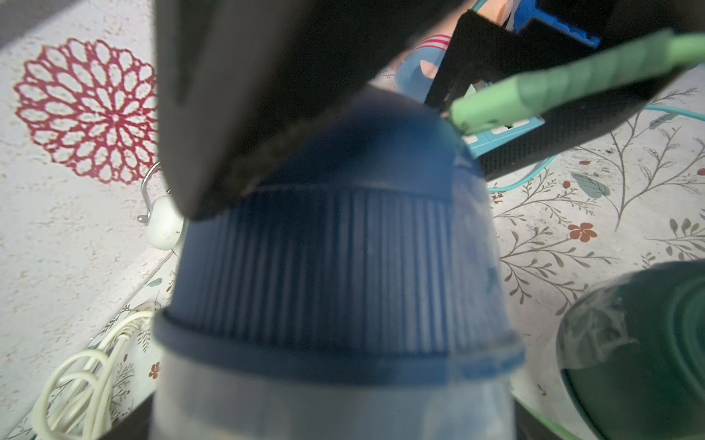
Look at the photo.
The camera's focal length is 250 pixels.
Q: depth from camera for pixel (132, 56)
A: I'd estimate 31.8 cm.
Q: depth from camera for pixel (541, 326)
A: I'd estimate 18.2 cm.
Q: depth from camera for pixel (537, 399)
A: I'd estimate 16.3 cm.
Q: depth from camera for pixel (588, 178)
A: I'd estimate 22.5 cm.
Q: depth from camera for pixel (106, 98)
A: I'd estimate 31.2 cm.
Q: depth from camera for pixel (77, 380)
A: I'd estimate 27.0 cm.
